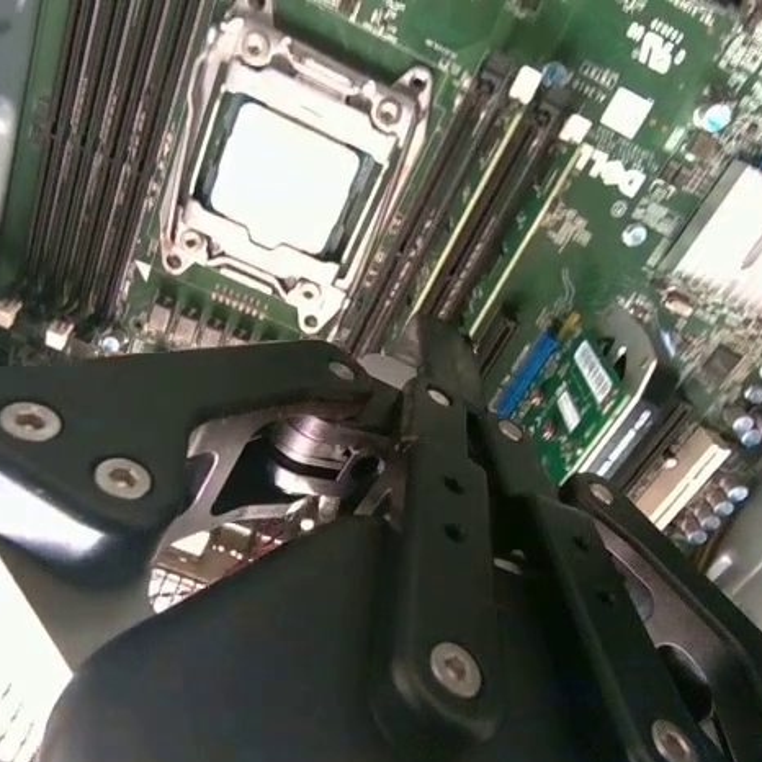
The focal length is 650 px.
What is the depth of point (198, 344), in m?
0.259
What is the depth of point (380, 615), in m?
0.074
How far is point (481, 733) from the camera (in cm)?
6.1
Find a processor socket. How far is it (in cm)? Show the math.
Pixel: (296, 154)
Edge pixels: (248, 286), (325, 54)
Span in the image = √((325 − 248)² + (286 − 54)²) = 244 px
True span ≈ 8.4 cm
Depth = focal length × true span ÷ span in the image = 650 × 8.4 ÷ 244 = 22.4 cm
